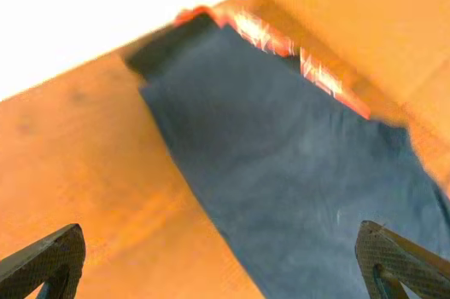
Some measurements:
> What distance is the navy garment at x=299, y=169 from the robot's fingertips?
33.7 cm.
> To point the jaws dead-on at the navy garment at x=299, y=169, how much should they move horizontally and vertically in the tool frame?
Right 11.8 cm and down 13.3 cm.
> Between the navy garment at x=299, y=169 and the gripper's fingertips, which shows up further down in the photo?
The gripper's fingertips.
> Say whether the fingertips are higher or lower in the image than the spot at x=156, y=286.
Higher.
